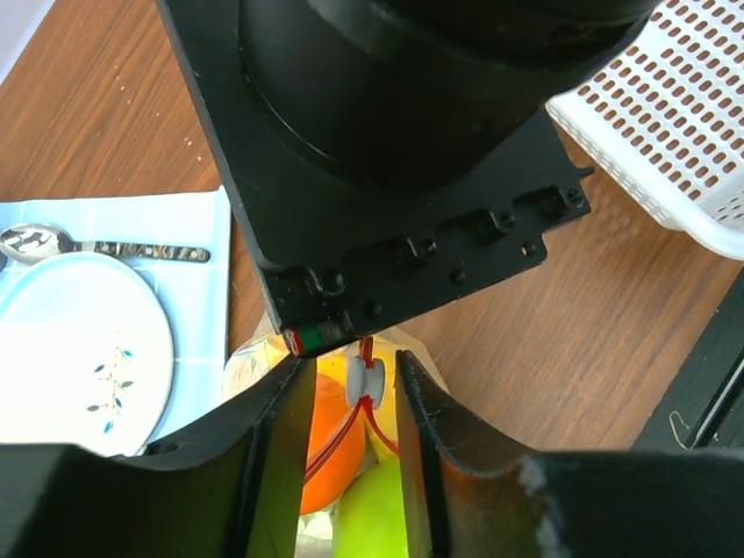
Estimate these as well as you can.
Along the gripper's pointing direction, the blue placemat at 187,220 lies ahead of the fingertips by 0.238 m.
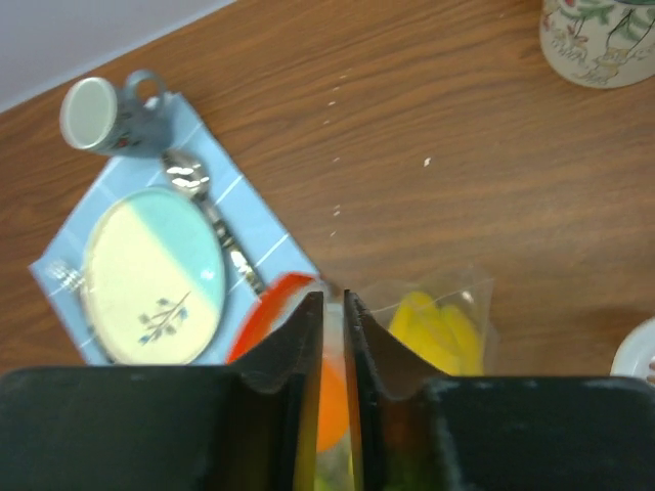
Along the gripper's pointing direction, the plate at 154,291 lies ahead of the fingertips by 0.172 m.
